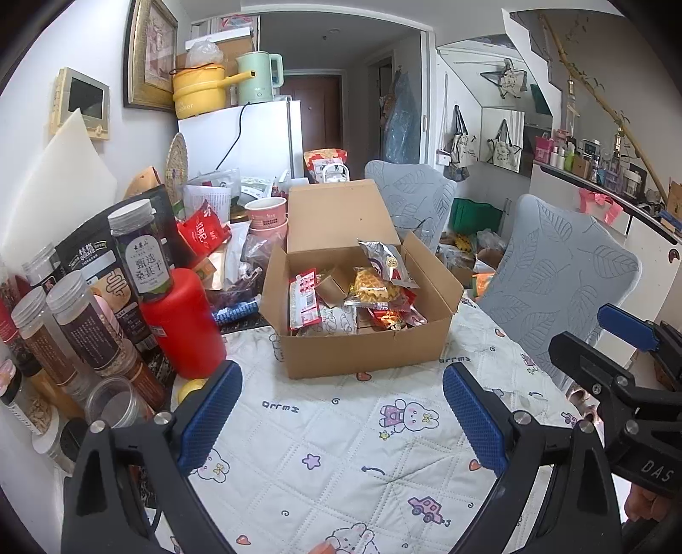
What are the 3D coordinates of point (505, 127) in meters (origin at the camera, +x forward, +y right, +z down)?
(1.761, 1.569, -1.525)

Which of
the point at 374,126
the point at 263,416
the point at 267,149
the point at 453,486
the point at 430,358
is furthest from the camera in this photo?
the point at 374,126

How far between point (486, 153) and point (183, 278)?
2532 mm

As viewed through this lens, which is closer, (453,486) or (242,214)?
(453,486)

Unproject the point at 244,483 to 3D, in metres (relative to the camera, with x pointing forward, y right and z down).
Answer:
(0.224, -0.110, 0.225)

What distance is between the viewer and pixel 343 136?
344.0 centimetres

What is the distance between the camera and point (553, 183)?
111.0 centimetres

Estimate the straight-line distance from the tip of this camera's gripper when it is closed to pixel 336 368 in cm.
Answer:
23.3

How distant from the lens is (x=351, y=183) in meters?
0.650

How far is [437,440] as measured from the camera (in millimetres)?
264

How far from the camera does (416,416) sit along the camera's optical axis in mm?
298

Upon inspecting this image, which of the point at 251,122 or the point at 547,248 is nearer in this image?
the point at 547,248

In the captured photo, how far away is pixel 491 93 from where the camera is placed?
1569mm

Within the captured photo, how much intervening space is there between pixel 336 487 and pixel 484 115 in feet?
8.630

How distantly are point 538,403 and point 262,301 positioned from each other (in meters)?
0.421

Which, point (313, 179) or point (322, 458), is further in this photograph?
point (313, 179)

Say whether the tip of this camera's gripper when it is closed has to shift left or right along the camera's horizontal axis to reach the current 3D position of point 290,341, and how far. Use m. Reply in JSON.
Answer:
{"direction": "left", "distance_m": 0.061}

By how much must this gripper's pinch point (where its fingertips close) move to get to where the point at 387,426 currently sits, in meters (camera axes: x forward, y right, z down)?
(0.161, 0.060, 0.138)

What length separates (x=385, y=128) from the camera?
6.577ft

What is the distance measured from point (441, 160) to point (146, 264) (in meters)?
2.123

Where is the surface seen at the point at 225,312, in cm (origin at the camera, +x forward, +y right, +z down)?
(45.2, -21.1, 4.4)

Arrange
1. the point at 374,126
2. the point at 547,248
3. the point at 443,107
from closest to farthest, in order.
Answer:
the point at 547,248 < the point at 443,107 < the point at 374,126

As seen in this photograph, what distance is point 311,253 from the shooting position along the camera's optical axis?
19.89 inches

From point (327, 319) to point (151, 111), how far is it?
983 mm

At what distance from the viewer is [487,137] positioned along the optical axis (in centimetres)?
181.2

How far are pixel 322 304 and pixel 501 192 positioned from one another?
222.7cm

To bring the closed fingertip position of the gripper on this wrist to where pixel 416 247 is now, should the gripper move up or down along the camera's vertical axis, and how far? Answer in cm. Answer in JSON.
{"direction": "up", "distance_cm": 11.0}
